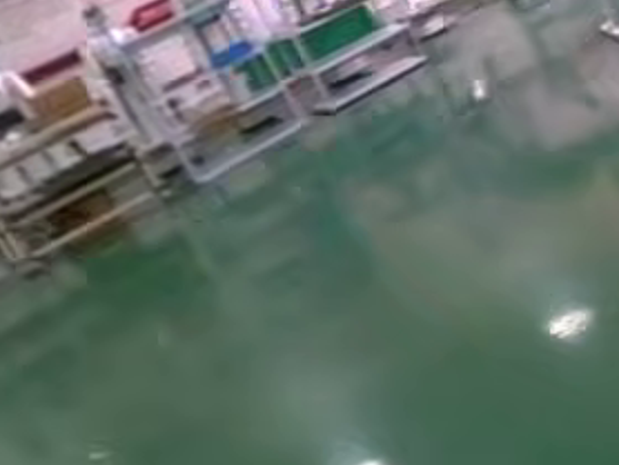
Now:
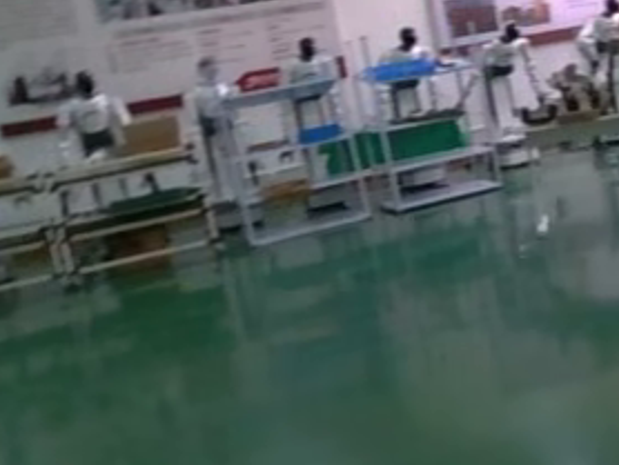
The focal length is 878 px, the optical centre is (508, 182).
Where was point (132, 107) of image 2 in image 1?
[29, 77]
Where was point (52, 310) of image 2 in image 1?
[20, 300]
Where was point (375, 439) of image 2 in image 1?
[379, 344]
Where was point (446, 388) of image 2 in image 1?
[432, 277]
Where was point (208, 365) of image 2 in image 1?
[194, 315]
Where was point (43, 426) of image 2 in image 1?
[54, 416]
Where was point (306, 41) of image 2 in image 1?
out of view
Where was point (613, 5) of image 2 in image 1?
out of view
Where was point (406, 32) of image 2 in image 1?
out of view
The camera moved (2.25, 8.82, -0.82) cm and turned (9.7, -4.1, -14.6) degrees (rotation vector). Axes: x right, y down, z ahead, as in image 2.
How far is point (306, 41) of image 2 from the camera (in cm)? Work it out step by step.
Match in image 1: out of view, so can't triangulate
Estimated depth ≈ 702.0 cm
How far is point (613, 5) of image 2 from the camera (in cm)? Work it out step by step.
Match in image 1: out of view, so can't triangulate
Estimated depth ≈ 775.3 cm
